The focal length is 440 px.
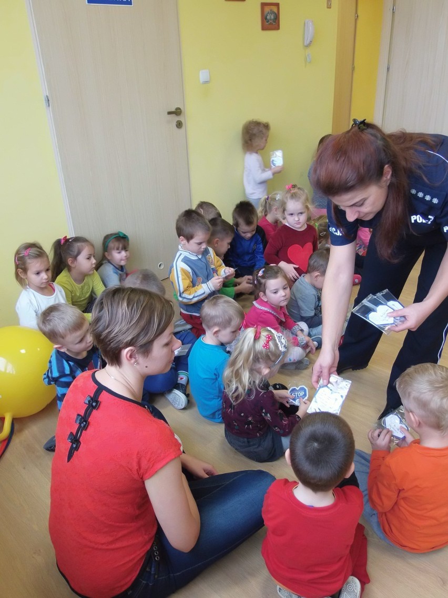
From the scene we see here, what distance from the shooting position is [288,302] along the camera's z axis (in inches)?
127

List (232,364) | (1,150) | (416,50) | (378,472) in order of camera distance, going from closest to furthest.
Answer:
(378,472) → (232,364) → (1,150) → (416,50)

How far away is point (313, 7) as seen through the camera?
4602mm

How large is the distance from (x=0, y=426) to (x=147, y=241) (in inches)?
81.4

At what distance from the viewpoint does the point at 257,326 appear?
2754 millimetres

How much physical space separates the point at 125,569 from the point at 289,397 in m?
1.11

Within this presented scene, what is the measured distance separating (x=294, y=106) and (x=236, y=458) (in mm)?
4019

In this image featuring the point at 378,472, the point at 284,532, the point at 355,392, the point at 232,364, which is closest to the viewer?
the point at 284,532

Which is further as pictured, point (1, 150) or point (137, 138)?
point (137, 138)

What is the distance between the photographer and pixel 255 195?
15.0ft

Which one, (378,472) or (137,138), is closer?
(378,472)

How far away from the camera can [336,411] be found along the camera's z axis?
1735mm

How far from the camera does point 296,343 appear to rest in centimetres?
287

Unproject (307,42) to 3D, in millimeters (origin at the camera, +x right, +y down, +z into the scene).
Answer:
(870, -2672, 4645)

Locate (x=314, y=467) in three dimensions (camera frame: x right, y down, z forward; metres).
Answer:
(0.25, 0.47, 1.24)

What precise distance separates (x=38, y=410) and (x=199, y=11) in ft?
11.2

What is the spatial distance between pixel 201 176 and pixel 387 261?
258cm

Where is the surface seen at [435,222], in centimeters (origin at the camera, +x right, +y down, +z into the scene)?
(80, -29, 168)

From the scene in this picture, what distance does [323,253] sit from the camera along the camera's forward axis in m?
3.02

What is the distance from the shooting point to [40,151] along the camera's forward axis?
126 inches

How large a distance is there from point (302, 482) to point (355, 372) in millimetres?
1510

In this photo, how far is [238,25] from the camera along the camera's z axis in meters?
4.07

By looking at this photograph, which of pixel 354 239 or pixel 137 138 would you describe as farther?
pixel 137 138
